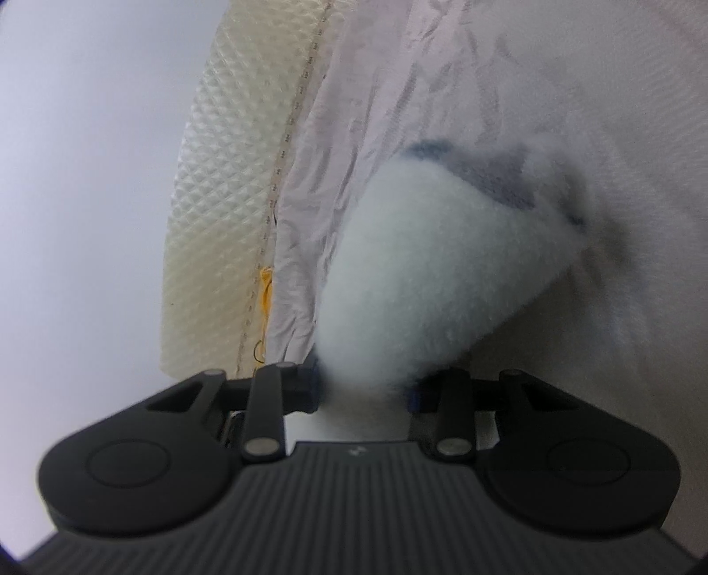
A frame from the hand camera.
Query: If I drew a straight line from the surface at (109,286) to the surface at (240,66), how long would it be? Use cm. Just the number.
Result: 104.2
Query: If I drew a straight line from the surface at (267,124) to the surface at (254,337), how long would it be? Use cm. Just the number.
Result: 80.5
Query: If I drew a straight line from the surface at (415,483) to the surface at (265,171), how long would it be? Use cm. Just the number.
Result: 111.5
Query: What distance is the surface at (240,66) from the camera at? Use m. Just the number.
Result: 0.888
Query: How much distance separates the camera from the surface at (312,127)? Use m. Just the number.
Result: 0.745
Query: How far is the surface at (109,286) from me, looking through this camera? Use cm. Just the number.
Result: 111.6
